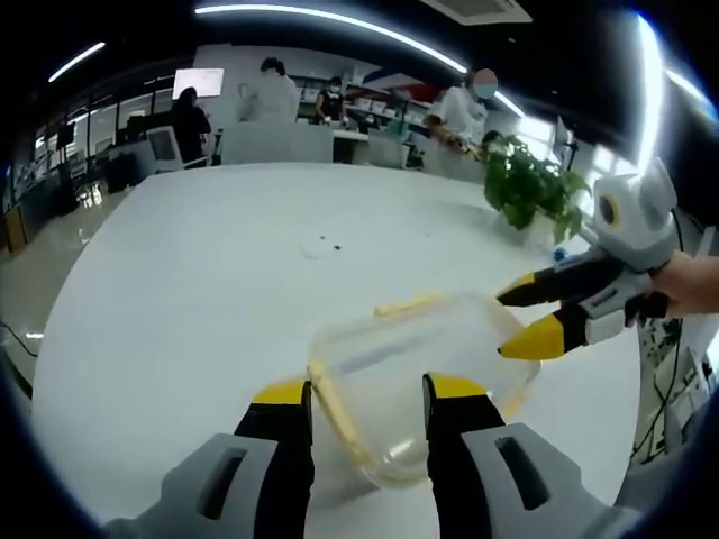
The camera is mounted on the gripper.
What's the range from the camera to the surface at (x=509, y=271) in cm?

43.3 cm.

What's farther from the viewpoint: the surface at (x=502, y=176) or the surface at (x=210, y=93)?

The surface at (x=210, y=93).

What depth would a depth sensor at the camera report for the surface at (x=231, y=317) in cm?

21.4 cm.

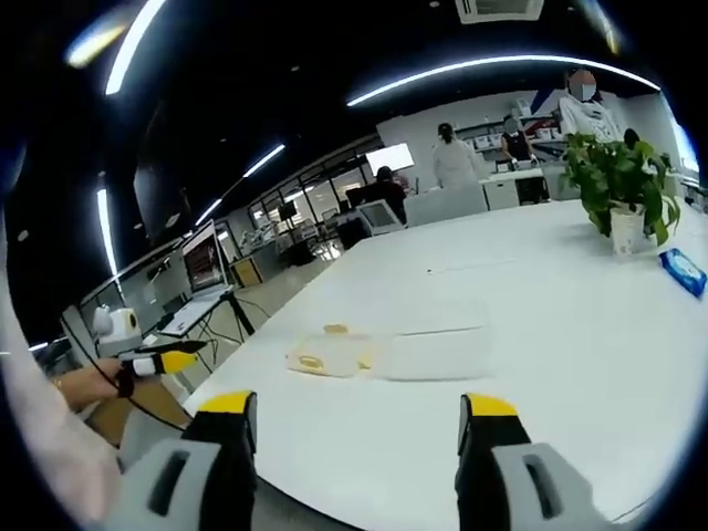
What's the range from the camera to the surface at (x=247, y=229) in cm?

528.9 cm.

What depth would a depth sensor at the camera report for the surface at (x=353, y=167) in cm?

491.9 cm.

